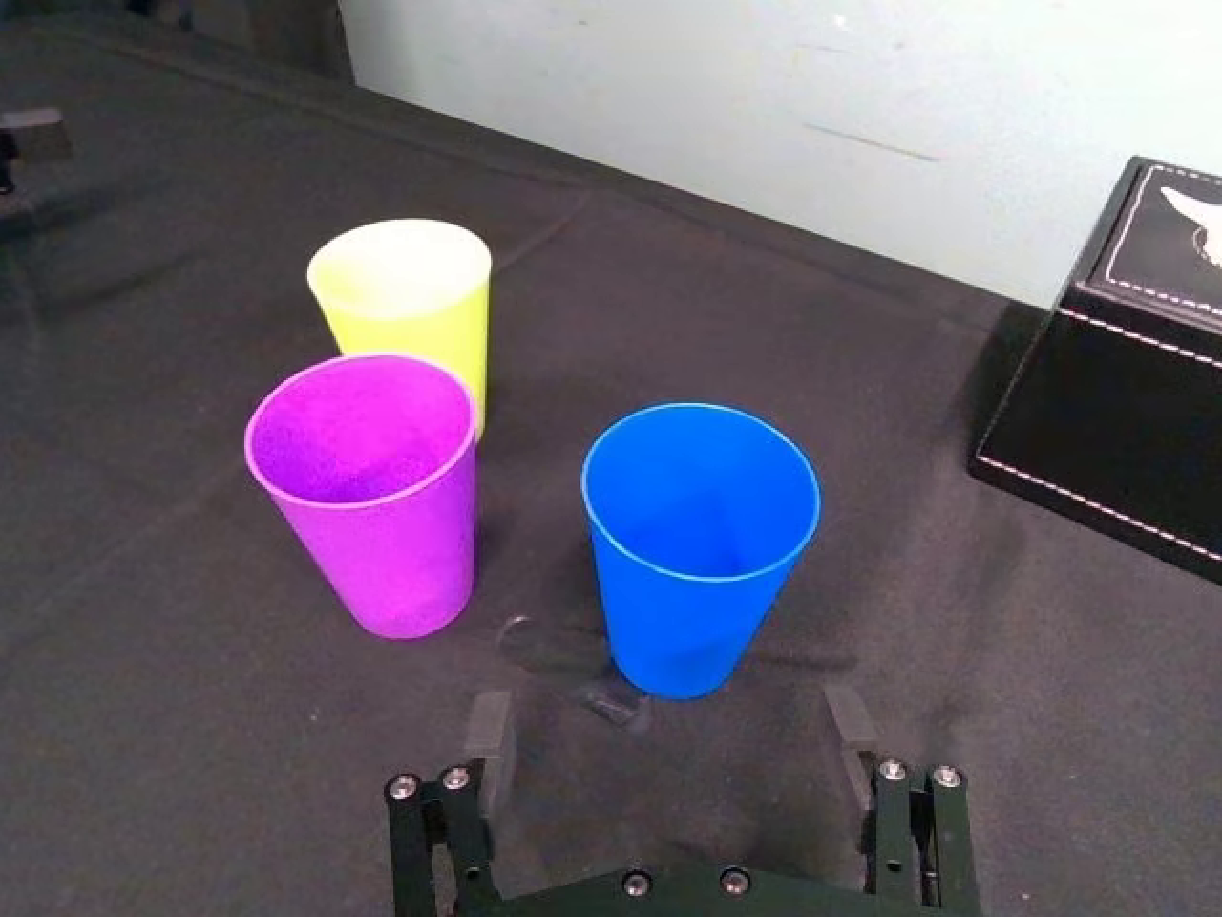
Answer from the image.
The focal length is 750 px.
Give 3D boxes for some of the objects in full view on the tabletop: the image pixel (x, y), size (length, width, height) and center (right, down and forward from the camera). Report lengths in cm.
- blue plastic cup: [699, 514]; [6.4, 6.2, 8.3]; [2.4, 3.5, 23.0] cm
- purple plastic cup: [369, 461]; [6.3, 6.2, 8.3]; [-7.1, 1.9, 24.1] cm

